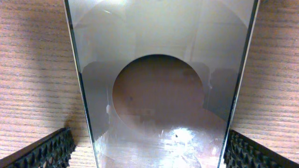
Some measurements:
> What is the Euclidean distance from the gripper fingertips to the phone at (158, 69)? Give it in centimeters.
4.7 cm
